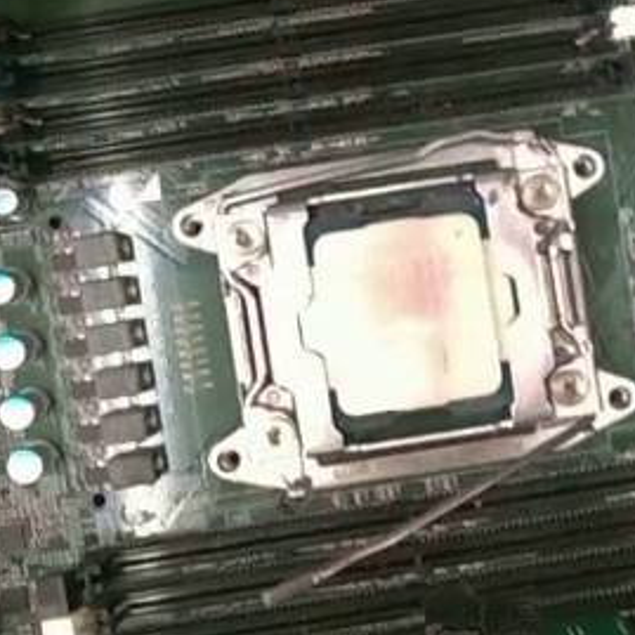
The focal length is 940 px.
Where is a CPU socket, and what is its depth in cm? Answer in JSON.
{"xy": [407, 310], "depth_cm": 21.7}
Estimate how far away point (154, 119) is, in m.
0.222
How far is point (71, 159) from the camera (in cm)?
22.1
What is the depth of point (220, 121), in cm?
22.3
